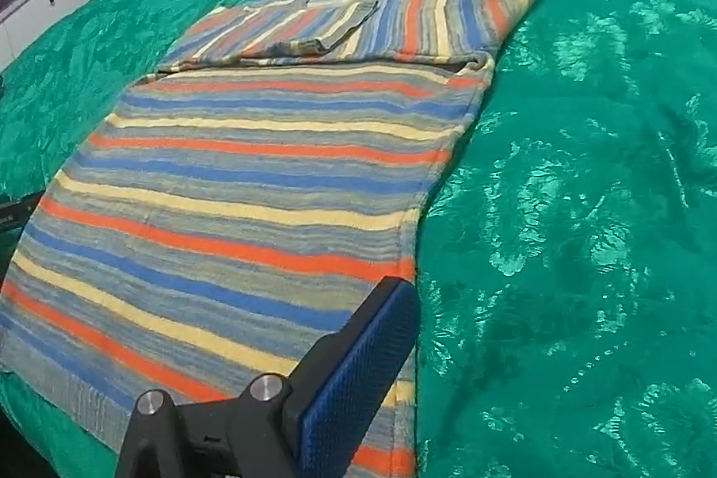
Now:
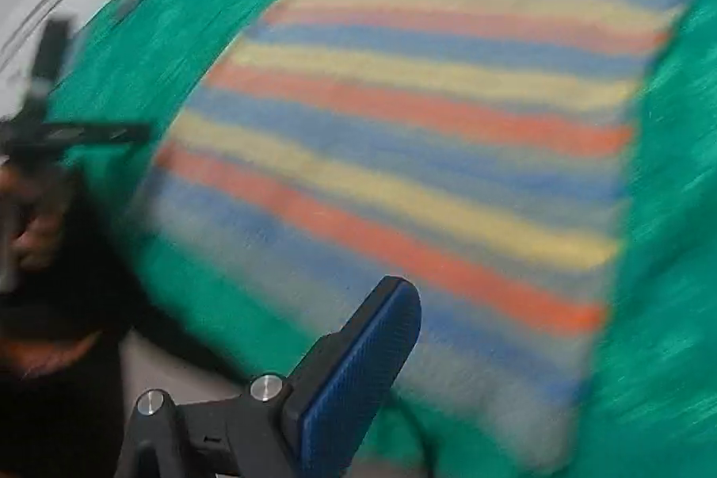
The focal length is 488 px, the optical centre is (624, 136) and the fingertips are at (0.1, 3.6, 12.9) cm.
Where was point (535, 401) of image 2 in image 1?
out of view
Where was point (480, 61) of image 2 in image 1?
[279, 186]
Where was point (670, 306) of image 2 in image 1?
[484, 437]
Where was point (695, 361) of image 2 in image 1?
out of view
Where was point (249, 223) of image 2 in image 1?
[88, 364]
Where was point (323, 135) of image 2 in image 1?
[138, 273]
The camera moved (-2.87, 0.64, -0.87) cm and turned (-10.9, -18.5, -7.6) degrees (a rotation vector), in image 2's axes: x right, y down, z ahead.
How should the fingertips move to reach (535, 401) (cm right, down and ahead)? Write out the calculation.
Same point in image 1: out of view, so can't triangulate
Depth by eye ~ 16.3 cm
Right of the camera ~ -3.4 cm
Down from the camera ~ 10.0 cm
Offset = (right, down, depth) - fingertips = (-3.4, 10.0, 16.3) - (0.1, 3.6, 12.9) = (-3.5, 6.4, 3.4) cm
Would closing now pinch that exact spot? no
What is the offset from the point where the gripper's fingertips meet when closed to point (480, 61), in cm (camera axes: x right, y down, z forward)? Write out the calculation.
Same point in image 1: (279, 186)
Lens distortion: too large to triangulate
Depth by eye ~ 28.7 cm
Right of the camera ~ -8.9 cm
Down from the camera ~ -4.6 cm
Offset = (right, down, depth) - fingertips = (-8.9, -4.6, 28.7) - (0.1, 3.6, 12.9) = (-9.0, -8.2, 15.8) cm
Would closing now pinch that exact spot? no
